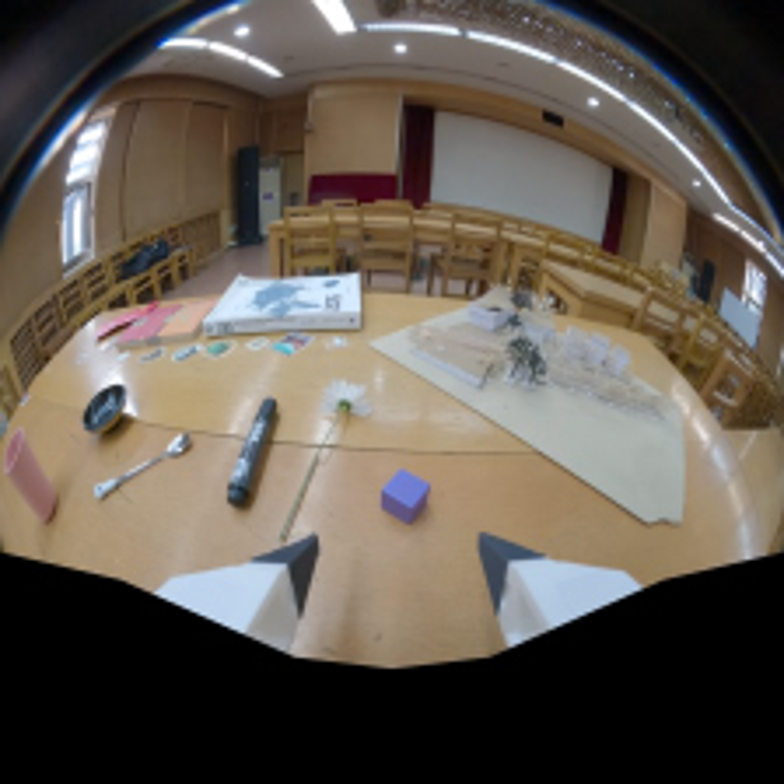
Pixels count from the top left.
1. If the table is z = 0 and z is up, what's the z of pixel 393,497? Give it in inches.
1.0 inches
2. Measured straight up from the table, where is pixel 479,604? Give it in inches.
0.0 inches
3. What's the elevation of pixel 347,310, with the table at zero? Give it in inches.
1.3 inches
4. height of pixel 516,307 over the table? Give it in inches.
1.9 inches
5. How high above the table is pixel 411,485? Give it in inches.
1.1 inches
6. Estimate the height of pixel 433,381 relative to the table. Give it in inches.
0.0 inches
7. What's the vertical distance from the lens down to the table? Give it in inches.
9.2 inches
